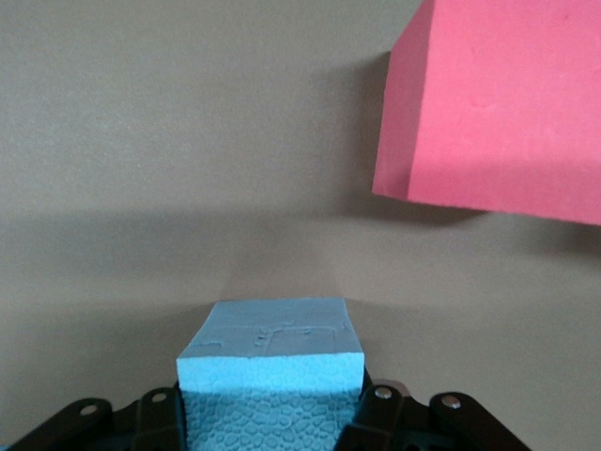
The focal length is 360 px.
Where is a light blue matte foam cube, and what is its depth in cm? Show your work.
Position in the image: (269, 371)
Opposite edges: (178, 374), (362, 374)
Size in the image = 362 − 178 = 184 px
Physical size ≈ 5.7 cm
Distance = focal length × physical size / size in the image = 360 × 5.7 / 184 = 11.2 cm
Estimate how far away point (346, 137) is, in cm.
15.8
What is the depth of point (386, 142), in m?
0.141
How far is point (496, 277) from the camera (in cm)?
16.6
